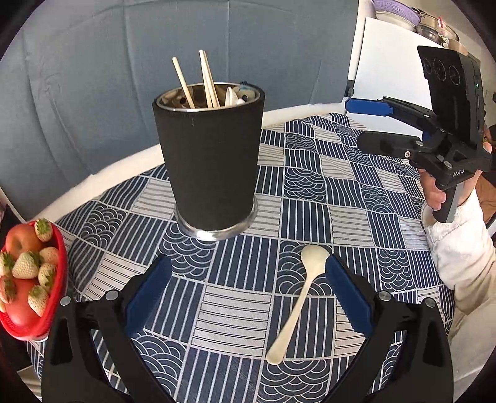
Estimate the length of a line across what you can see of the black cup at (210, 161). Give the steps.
Actual size: about 9.3 cm
Edges: (164, 160), (257, 163)
Size in pixels = sqrt((257 - 164)^2 + (163 - 160)^2) = 93 px
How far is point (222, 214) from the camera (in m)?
0.211
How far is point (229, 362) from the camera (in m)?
0.135
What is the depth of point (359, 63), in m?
0.571
